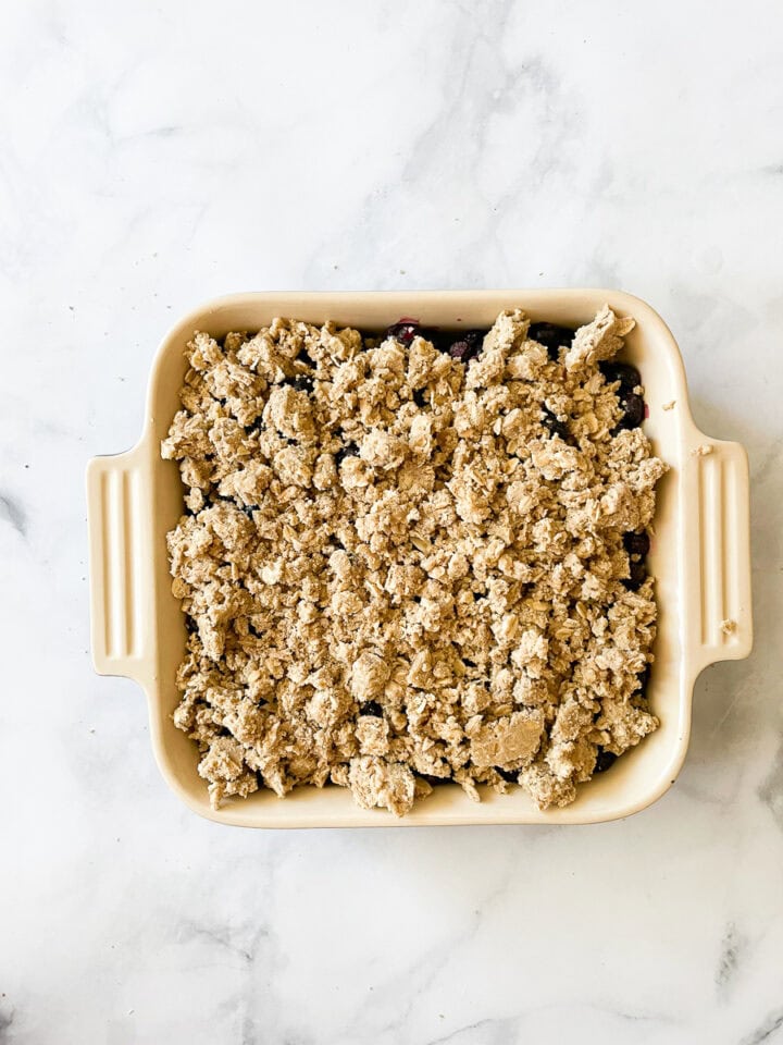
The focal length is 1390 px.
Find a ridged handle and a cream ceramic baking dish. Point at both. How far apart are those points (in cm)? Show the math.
Ridged handle: at (117, 564), depth ~ 62.0 cm
Cream ceramic baking dish: at (674, 562), depth ~ 62.9 cm
Offset across the image ~ 25.0 cm
Depth offset = 62.9 - 62.0 = 0.9 cm
Total distance = sqrt(offset across the image**2 + depth offset**2) = sqrt(25.0**2 + 0.9**2) = 25.0 cm
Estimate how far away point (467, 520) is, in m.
0.624
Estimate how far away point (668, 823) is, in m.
0.699
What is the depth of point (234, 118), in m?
0.693
